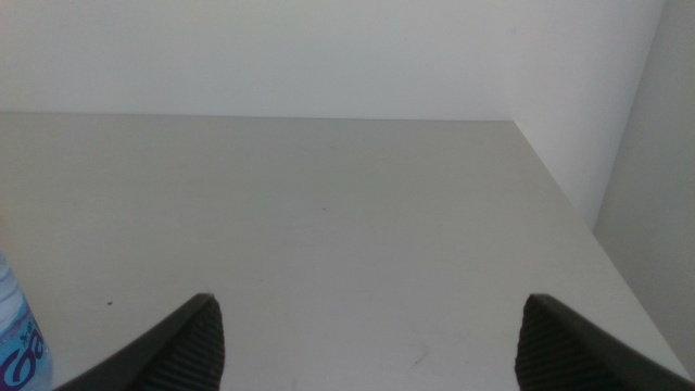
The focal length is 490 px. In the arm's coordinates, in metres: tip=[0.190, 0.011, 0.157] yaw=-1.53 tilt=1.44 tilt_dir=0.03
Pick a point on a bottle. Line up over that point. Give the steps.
Bottle: pixel (25, 354)
Spot straight below the gripper: below the picture
Offset right in the picture ≈ -0.165 m
Offset up in the picture ≈ 0.089 m
Picture right, in the arm's axes = (cos(yaw), sin(yaw)) = (cos(-1.53), sin(-1.53)) = (0.041, -0.999)
Picture up, in the arm's axes = (-sin(yaw), cos(yaw)) = (0.999, 0.041)
Move = offset right * picture right + offset up * picture up = -0.165 * (0.041, -0.999) + 0.089 * (0.999, 0.041) = (0.082, 0.168) m
Goal = tip + move = (0.190, 0.011) + (0.082, 0.168) = (0.272, 0.179) m
Distance to move = sqrt(0.082^2 + 0.168^2) = 0.187 m
Lined up before the move (within 0.02 m)? 0.187 >= 0.02, so no
